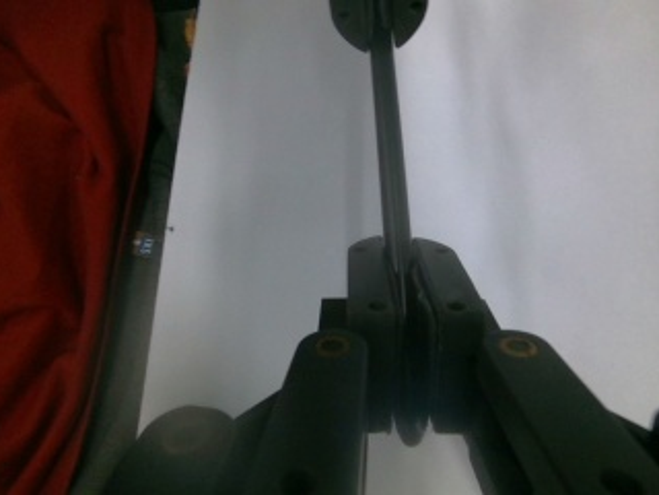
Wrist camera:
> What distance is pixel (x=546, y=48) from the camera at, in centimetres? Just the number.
15.3
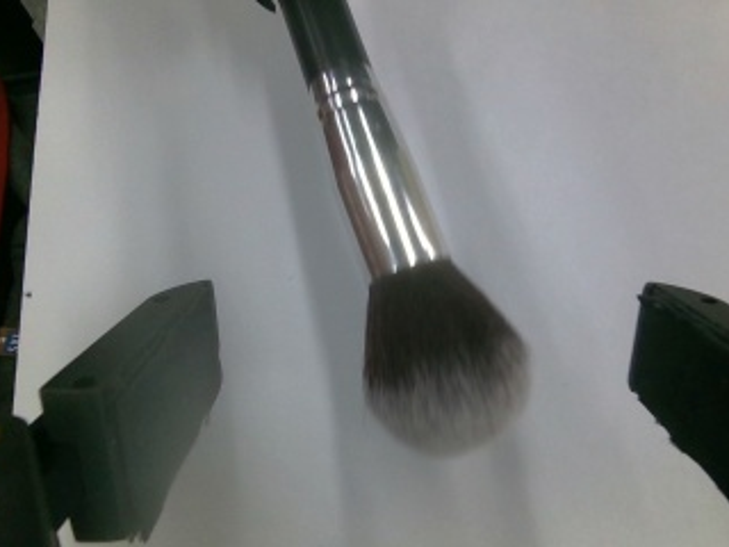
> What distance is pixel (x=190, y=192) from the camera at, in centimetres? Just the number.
18.0
